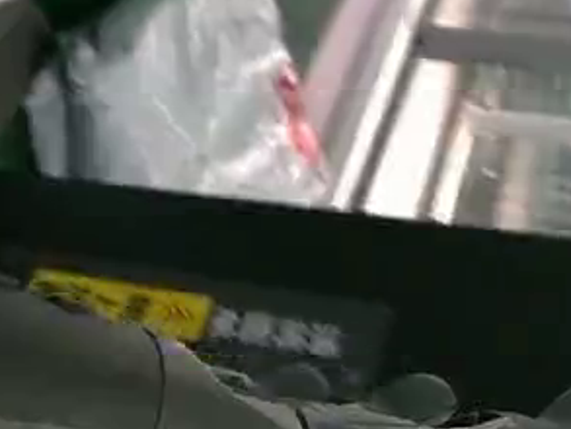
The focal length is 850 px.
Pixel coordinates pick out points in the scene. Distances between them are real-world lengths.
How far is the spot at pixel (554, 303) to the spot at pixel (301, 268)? 11.7 cm.
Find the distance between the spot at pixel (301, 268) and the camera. 39.6 cm.
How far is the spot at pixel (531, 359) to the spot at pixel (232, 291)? 13.9 cm.
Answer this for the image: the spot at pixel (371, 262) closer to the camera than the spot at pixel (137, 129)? Yes.
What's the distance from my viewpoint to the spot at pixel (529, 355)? 34.2 cm.
